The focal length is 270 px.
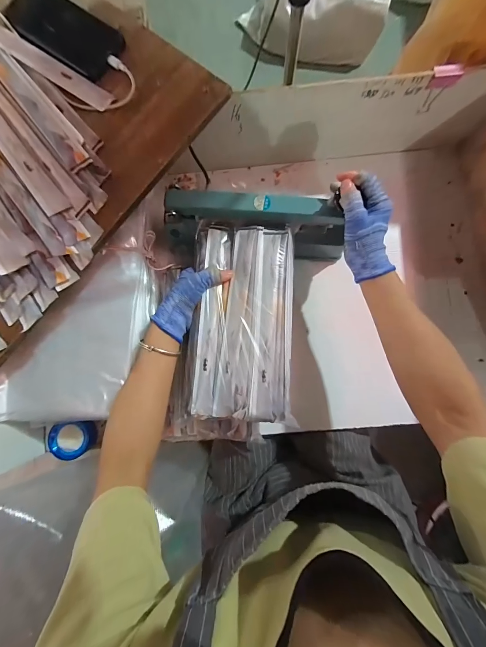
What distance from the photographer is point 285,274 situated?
1.262ft

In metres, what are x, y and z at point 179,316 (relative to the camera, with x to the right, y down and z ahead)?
(-0.090, -0.010, 0.375)

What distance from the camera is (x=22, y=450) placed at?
42.6 cm

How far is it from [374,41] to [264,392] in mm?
1414

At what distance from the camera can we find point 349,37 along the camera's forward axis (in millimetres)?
1025

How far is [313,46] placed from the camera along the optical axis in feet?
3.592

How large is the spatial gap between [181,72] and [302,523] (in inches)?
22.36

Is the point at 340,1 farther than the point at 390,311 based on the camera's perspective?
Yes

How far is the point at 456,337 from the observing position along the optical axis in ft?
1.560

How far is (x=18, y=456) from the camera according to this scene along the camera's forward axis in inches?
16.51

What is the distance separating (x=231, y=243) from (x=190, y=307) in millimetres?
116

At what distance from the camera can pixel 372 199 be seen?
0.343m

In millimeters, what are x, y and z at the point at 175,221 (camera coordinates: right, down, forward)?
(-107, -162, 424)

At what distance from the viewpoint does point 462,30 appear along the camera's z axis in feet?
1.566

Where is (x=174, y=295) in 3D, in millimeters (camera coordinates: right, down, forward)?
(-94, -39, 369)

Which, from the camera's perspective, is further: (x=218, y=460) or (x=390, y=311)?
(x=218, y=460)

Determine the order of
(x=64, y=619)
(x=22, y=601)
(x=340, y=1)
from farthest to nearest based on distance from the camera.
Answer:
(x=340, y=1) → (x=22, y=601) → (x=64, y=619)

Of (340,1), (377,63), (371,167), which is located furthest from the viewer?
(377,63)

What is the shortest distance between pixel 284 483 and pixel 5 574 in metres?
0.363

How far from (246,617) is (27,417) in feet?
1.273

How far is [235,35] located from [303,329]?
138.1 cm

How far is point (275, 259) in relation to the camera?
38.3 centimetres

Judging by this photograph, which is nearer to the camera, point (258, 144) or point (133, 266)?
point (133, 266)
